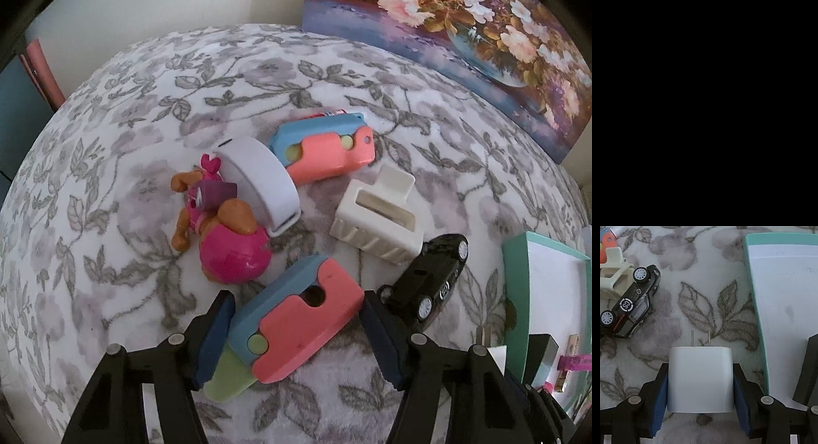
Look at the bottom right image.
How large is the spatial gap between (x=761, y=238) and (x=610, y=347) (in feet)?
0.548

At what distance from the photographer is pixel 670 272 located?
0.155m

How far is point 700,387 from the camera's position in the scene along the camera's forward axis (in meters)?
0.097

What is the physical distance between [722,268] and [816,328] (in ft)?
0.329

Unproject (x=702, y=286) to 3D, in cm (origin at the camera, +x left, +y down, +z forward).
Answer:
(0.6, -4.2, 14.7)

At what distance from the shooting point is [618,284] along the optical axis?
13.3cm

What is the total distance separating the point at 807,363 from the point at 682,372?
0.087 metres

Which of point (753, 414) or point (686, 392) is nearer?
point (753, 414)

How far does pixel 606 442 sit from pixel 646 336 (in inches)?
4.46

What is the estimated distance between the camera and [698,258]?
15.6 centimetres

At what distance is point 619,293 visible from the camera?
13.7 centimetres

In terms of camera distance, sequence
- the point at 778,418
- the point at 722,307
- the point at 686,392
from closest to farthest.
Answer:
the point at 778,418 → the point at 686,392 → the point at 722,307

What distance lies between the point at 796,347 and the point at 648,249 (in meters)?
0.178

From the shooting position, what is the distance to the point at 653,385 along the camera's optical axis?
87mm

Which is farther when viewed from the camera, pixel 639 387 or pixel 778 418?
pixel 639 387

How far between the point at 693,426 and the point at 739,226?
0.201m

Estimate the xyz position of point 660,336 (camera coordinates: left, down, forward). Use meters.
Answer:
(0.040, 0.002, 0.140)

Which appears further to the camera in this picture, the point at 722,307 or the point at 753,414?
the point at 722,307

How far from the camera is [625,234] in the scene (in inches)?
7.14

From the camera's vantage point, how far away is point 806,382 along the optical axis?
10.0 cm

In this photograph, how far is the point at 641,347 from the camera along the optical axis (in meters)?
0.139

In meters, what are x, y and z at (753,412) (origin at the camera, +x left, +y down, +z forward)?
(-0.021, 0.036, 0.072)

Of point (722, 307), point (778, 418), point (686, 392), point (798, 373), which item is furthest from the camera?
point (722, 307)
